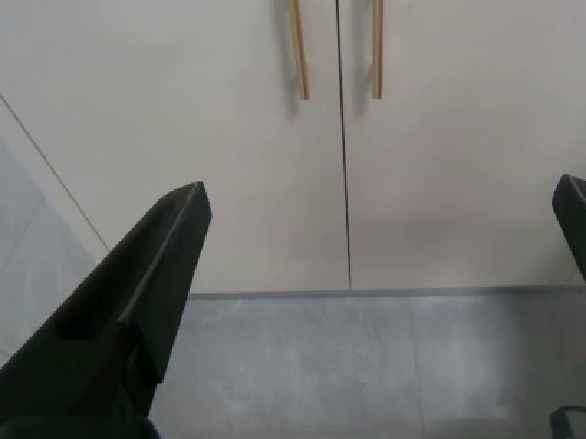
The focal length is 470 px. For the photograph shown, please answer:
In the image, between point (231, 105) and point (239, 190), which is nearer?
point (231, 105)

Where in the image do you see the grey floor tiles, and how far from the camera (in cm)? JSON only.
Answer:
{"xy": [322, 367], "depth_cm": 87.0}

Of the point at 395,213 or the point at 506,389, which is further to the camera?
the point at 506,389

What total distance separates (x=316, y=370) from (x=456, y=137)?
520 millimetres

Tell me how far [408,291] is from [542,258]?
286 mm

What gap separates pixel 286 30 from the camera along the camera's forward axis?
1.528 feet

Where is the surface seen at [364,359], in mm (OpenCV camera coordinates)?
(134, 264, 871)

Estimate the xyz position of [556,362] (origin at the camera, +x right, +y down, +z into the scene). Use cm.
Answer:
(49.1, 26.8, 81.8)

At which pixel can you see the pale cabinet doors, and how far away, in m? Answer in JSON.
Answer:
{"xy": [466, 138], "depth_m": 0.550}

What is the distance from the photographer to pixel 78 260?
782 millimetres

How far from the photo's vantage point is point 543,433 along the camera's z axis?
744mm

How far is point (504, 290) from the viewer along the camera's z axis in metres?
0.920

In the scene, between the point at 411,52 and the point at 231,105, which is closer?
the point at 411,52

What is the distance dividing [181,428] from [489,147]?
0.685 metres

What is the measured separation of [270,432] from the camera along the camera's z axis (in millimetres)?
810

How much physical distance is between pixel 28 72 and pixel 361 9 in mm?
365

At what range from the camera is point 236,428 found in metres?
0.822

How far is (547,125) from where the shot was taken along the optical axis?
52.6cm

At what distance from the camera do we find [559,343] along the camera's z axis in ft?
2.753
